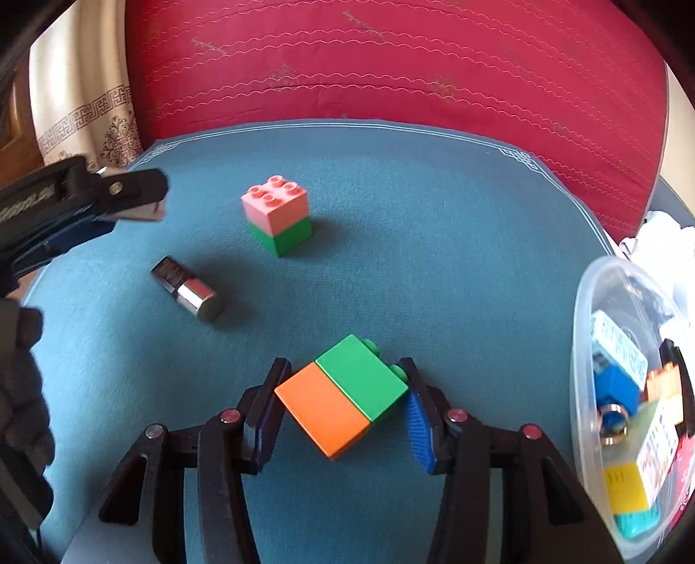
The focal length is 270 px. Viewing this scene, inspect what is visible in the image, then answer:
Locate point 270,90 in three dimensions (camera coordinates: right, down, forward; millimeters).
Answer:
(-142, -407, 398)

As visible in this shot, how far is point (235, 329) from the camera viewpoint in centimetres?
14.2

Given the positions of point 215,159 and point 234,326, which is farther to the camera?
point 215,159

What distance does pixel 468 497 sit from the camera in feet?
0.139

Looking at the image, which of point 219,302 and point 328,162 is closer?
point 219,302

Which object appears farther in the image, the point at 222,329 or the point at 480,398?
the point at 222,329

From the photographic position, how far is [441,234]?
19.3 cm

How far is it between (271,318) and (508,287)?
158 mm

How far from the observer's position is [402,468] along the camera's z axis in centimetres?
9.8

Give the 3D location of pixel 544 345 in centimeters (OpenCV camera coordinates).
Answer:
(12.7, 3.1, 13.2)

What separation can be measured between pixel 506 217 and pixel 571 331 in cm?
12.9

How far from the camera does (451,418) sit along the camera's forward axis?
0.073 meters

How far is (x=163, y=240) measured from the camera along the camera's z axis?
193mm

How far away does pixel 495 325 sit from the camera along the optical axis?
14.2cm

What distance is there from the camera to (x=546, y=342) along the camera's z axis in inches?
5.21

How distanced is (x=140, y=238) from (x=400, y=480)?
27.8 cm

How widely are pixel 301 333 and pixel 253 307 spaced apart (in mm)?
35
